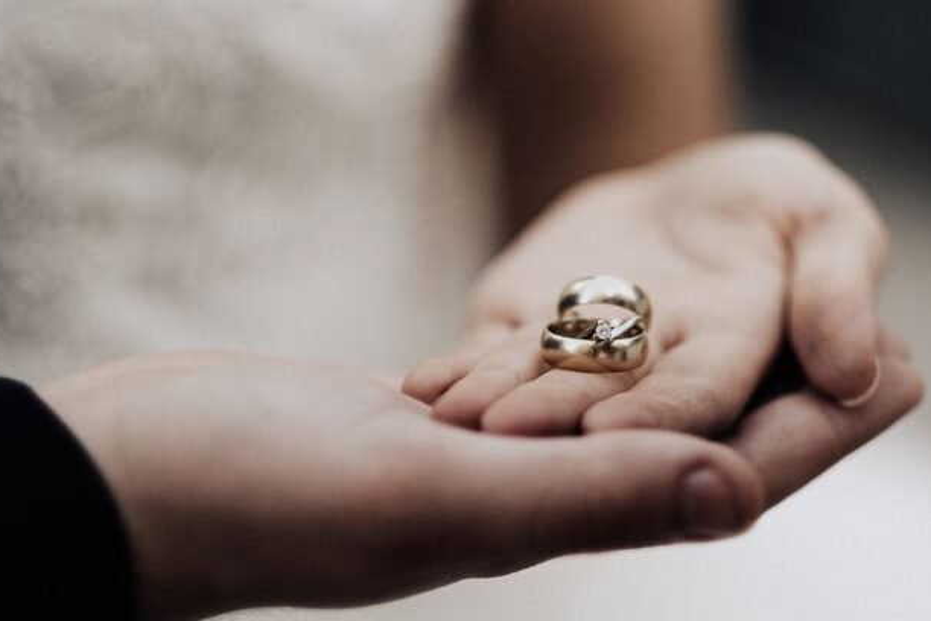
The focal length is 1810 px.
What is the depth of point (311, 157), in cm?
48.1
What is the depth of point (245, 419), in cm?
32.5
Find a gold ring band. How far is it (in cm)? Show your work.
Position in the image: (592, 350)
Edge pixels: (542, 343), (647, 352)
Apparent span = √((647 - 542)² + (352 - 343)²) = 105 px
Actual span ≈ 2.1 cm
Depth = focal length × actual span / apparent span = 1810 × 2.1 / 105 = 36.2 cm
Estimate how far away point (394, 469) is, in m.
0.313
